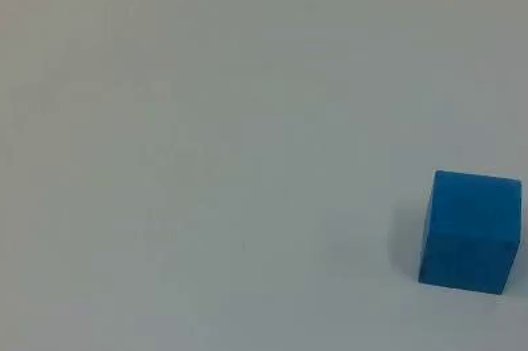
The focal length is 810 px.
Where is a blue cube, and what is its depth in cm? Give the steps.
Location: (474, 232)
Endpoints: (465, 289), (480, 174)
Size in the image = √((480 − 465)² + (289 − 174)²) = 116 px
True size ≈ 6.8 cm
Depth = focal length × true size / size in the image = 810 × 6.8 / 116 = 47.5 cm
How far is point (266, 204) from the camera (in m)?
0.54
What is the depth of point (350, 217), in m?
0.53
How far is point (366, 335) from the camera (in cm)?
47.2
